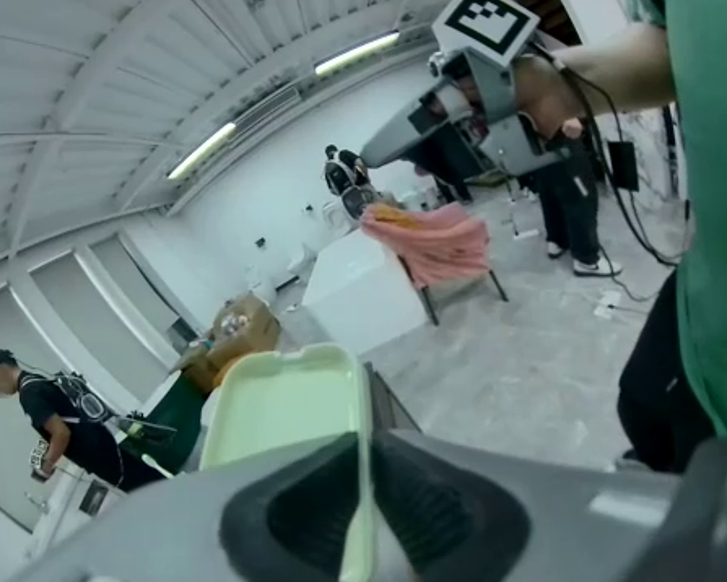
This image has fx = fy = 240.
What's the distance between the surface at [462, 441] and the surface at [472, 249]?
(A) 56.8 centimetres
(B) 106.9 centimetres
B
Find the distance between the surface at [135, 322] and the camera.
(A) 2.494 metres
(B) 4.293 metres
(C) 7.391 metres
A
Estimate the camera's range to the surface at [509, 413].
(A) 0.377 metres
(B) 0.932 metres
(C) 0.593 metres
B
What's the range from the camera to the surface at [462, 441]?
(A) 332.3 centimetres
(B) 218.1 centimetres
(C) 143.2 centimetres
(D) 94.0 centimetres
D
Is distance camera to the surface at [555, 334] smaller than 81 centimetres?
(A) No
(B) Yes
A
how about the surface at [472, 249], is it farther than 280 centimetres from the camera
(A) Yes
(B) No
B
